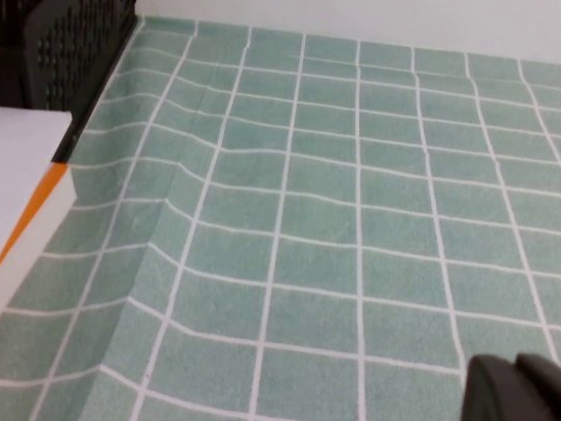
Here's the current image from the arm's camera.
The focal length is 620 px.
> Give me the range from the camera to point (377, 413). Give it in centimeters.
28.2 cm.
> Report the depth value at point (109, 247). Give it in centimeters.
32.9 cm.
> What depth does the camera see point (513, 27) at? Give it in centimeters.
58.9 cm.
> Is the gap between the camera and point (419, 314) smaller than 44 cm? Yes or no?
Yes.
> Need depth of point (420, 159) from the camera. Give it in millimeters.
457 mm.
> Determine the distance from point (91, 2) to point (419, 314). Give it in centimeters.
29.6 cm.
